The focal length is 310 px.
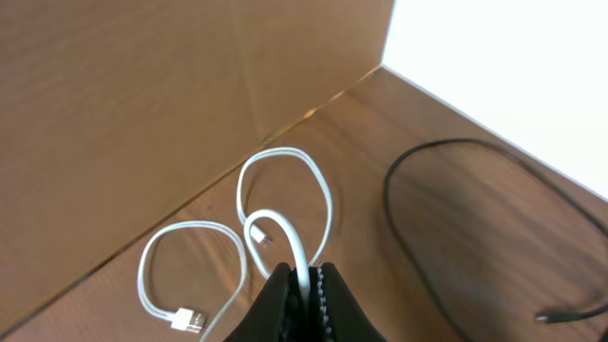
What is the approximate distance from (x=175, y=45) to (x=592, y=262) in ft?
1.400

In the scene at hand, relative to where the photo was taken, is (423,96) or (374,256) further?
(423,96)

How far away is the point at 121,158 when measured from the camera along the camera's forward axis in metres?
0.248

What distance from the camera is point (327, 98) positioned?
16.32 inches

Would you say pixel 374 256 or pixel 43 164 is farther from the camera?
pixel 374 256

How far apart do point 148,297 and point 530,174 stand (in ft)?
1.428

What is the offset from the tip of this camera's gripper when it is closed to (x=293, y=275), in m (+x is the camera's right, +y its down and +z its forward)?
(-0.003, -0.004, -0.007)

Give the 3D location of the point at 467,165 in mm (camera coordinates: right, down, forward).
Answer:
(193, -7, 367)

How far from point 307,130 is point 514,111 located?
0.806ft

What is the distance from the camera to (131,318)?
27.9 centimetres

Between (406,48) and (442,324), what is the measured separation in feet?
1.101

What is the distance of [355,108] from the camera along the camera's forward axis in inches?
16.51

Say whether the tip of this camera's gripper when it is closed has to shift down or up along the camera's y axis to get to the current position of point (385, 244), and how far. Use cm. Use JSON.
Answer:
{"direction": "down", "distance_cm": 4.1}

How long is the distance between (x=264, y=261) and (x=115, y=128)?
17.7 cm

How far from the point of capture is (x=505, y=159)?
1.224ft

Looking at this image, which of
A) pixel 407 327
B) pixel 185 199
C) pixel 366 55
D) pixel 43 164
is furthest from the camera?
pixel 366 55

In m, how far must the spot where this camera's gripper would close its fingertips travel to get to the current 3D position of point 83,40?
0.188

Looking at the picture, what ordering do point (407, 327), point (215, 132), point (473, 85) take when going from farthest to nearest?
point (473, 85)
point (215, 132)
point (407, 327)

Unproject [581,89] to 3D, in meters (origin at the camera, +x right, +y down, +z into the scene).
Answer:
(0.267, -0.079, 0.296)

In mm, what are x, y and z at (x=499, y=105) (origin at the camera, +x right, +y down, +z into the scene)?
(231, -78, 367)

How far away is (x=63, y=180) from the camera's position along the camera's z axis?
0.738ft

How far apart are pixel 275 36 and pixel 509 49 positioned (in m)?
0.248

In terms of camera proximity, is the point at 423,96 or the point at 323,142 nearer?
the point at 323,142

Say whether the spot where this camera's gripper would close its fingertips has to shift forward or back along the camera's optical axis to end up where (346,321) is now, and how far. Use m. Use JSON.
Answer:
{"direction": "back", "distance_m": 0.033}

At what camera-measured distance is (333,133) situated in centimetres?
39.7

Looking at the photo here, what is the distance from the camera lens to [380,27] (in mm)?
391

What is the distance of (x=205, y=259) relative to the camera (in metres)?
0.309
